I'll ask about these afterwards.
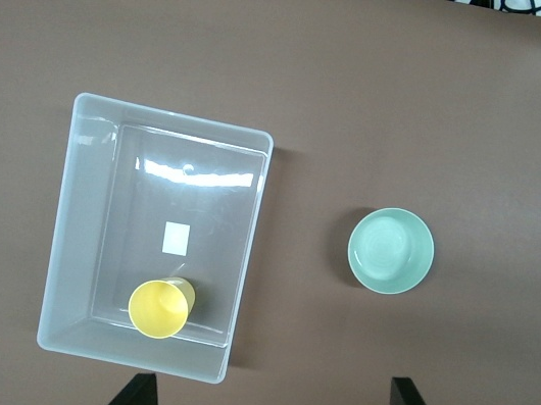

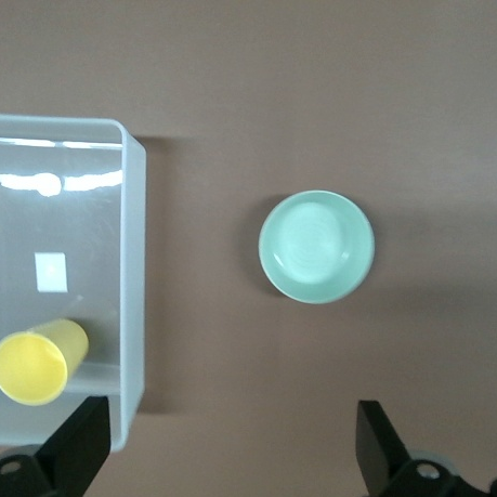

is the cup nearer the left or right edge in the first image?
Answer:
Left
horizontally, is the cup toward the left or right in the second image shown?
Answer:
Left
